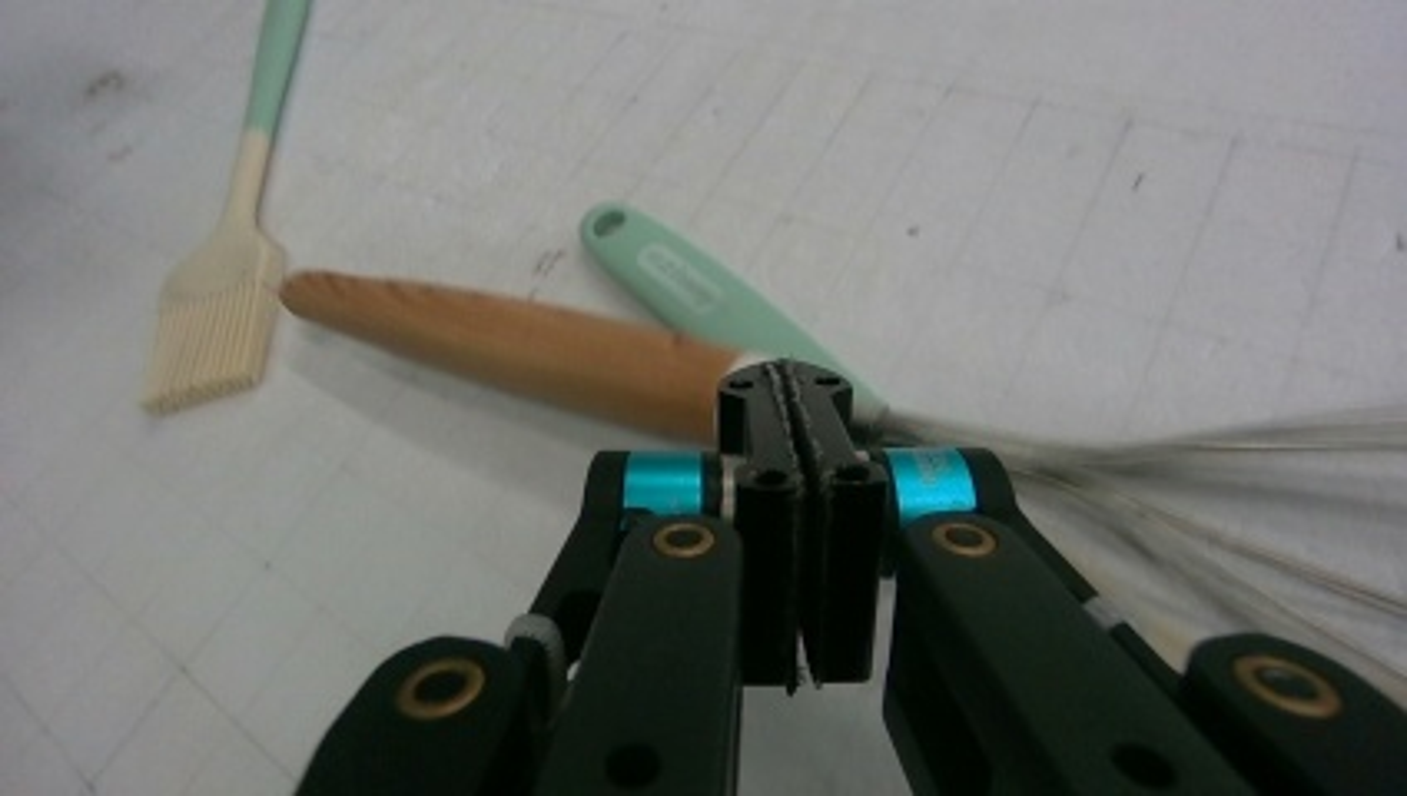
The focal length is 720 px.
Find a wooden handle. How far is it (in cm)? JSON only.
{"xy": [622, 373], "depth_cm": 12.4}
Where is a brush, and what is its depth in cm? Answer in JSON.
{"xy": [217, 313], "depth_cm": 18.0}
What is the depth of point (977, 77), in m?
0.165
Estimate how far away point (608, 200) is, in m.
0.174
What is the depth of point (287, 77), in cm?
24.0
